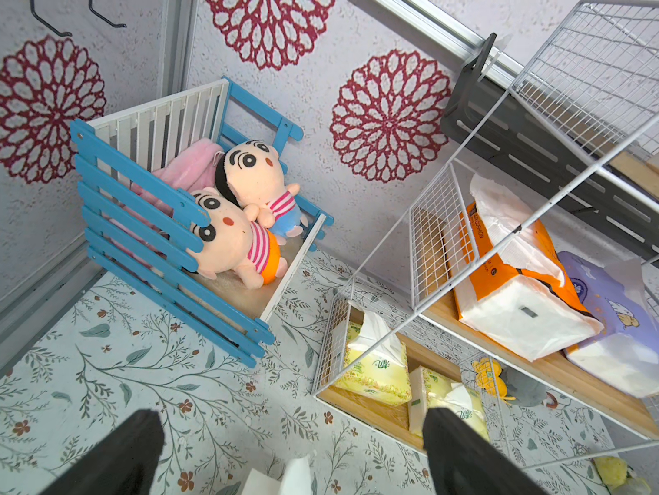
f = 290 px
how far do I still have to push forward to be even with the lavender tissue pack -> 16.2 cm
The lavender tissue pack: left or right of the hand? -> right
